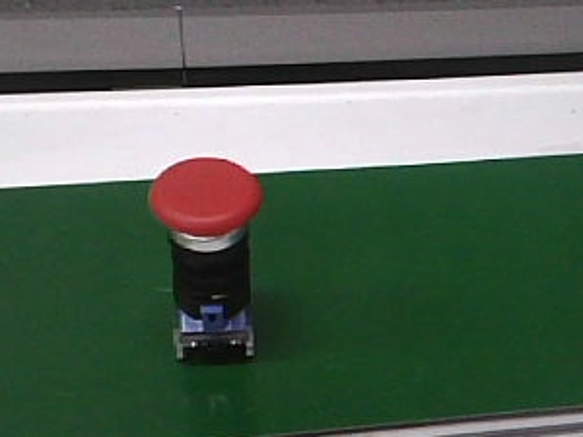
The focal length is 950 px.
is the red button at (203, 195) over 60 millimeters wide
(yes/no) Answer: no
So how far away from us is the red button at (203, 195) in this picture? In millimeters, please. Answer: Maybe 316 millimeters.
